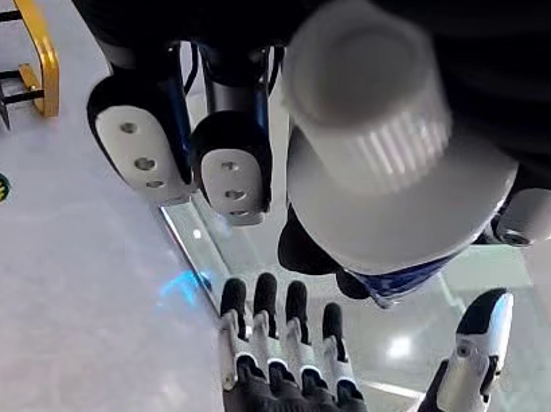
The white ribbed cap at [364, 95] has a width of 0.9 inches.
